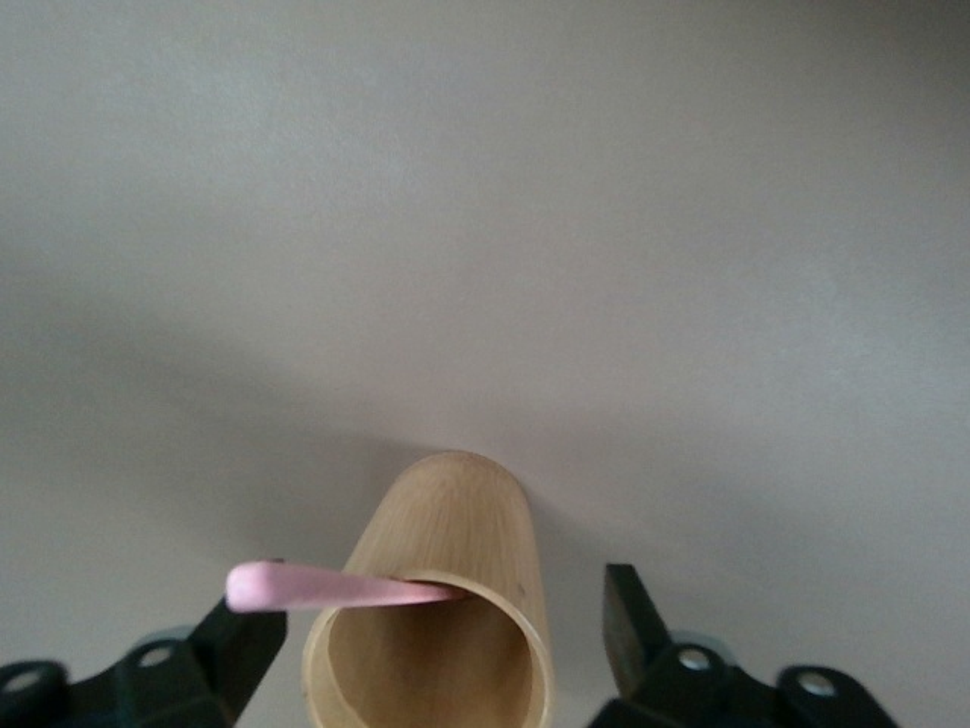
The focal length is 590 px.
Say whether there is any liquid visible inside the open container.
No, there is no liquid visible inside it.
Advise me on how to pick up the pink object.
Grip it gently by the thick, rounded end that sticks out and draw it clear of the rim without knocking the container.
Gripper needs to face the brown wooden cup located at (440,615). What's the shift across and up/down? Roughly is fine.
Move 1 cm to the left and 7 cm down.
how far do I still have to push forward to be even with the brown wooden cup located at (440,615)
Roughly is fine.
Around 11 cm to go.
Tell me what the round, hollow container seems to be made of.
It seems to be made of light brown wood or bamboo.
